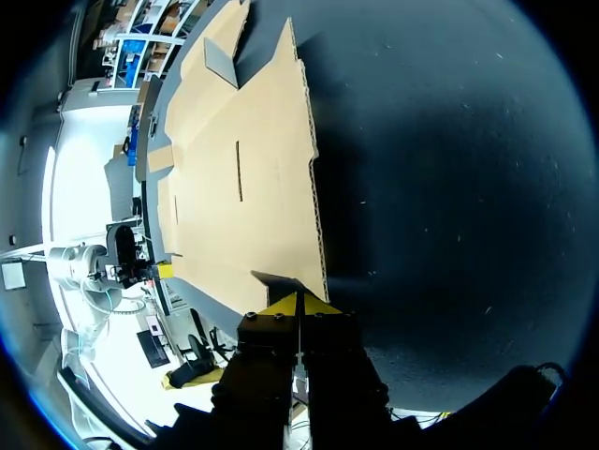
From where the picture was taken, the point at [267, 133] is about 10.5cm away.
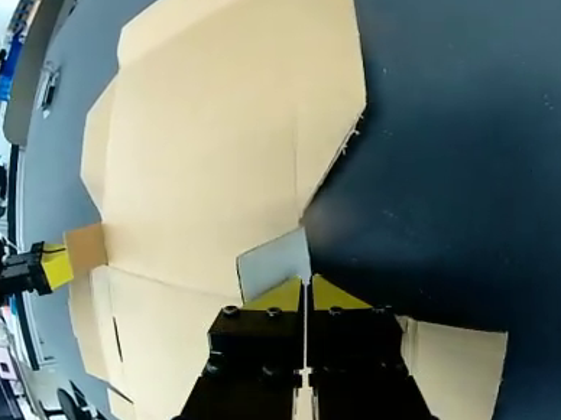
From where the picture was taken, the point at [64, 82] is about 36.4cm away.
